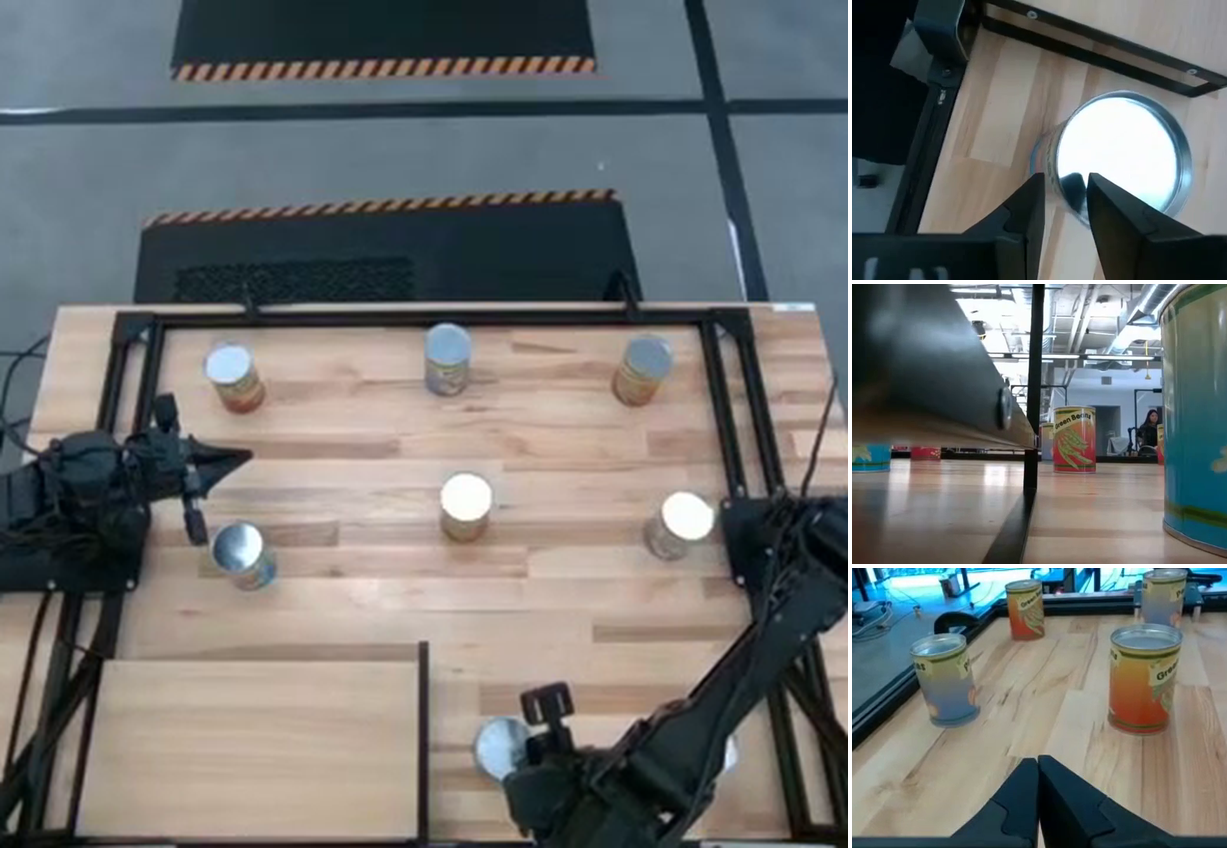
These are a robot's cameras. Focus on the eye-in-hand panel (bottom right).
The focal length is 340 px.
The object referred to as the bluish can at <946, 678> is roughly 113 millimetres long.
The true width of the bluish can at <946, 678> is 63 millimetres.
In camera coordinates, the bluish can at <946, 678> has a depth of 387 millimetres.
